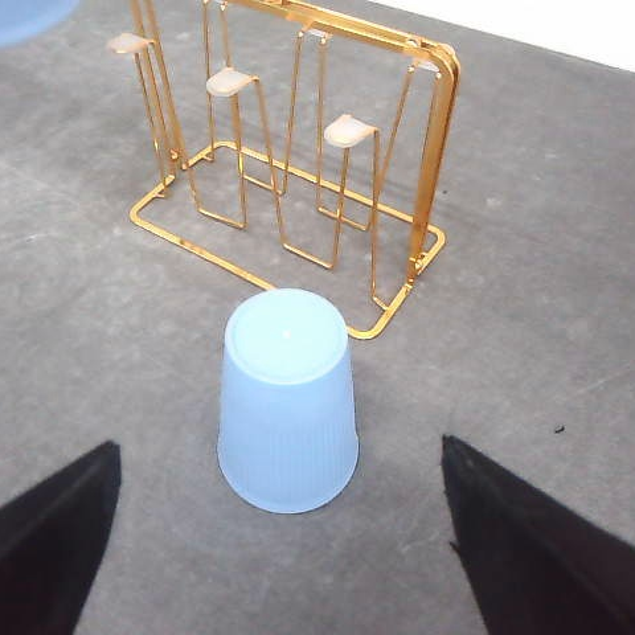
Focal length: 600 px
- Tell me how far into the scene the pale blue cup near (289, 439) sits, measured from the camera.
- 28.1 cm
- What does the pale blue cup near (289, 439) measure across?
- 6.4 cm
